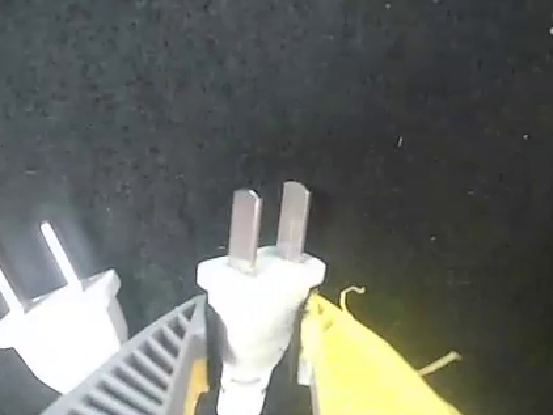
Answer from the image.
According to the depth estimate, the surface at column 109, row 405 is 9.3cm from the camera.
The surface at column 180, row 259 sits 11.5cm from the camera.
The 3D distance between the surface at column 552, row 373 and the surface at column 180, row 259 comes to 7.6cm.
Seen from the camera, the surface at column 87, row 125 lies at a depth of 11.2cm.
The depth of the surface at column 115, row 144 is 11.3cm.
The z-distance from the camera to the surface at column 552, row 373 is 11.4cm.
